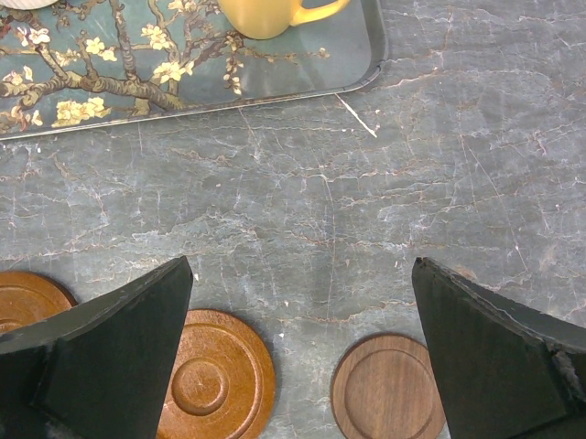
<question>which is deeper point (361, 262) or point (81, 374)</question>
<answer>point (361, 262)</answer>
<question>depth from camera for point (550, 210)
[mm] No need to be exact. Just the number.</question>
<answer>328</answer>
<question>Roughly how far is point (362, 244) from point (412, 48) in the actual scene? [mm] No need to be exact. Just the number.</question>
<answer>184</answer>
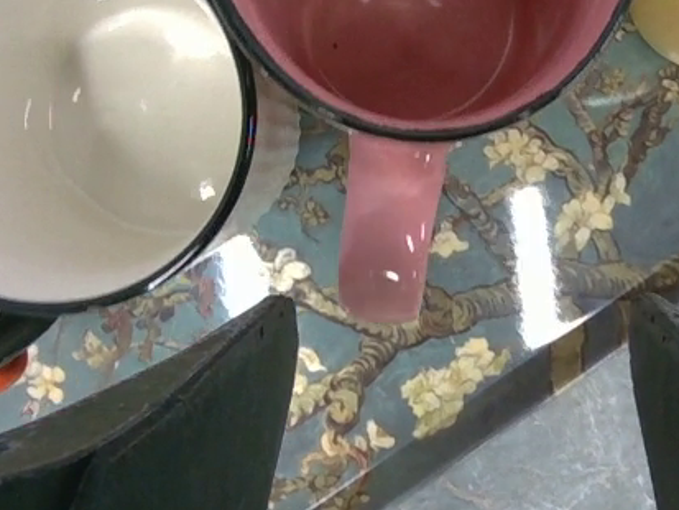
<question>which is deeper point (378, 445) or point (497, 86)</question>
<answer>point (378, 445)</answer>
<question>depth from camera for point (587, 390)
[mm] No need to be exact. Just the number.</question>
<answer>268</answer>
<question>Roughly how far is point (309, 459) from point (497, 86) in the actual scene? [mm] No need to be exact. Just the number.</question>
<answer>152</answer>
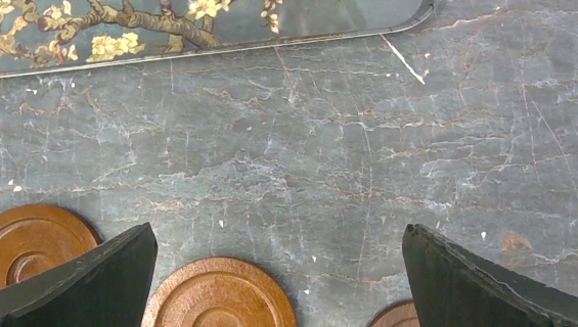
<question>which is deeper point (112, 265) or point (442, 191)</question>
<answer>point (442, 191)</answer>
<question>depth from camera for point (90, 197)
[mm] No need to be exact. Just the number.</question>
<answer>332</answer>
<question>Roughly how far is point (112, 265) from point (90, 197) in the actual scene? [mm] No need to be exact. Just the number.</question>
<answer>246</answer>
